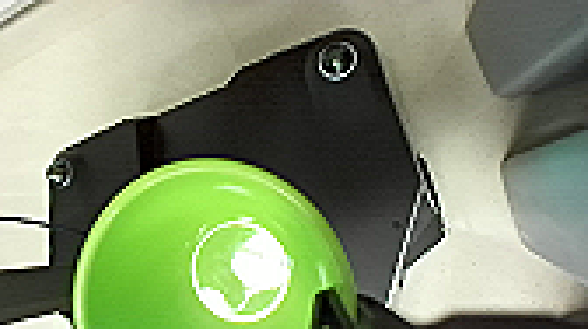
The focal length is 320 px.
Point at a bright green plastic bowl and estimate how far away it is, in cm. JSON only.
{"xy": [211, 253], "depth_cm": 17.8}
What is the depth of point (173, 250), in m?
0.176
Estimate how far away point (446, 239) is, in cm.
62.1
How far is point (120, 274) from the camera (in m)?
0.158
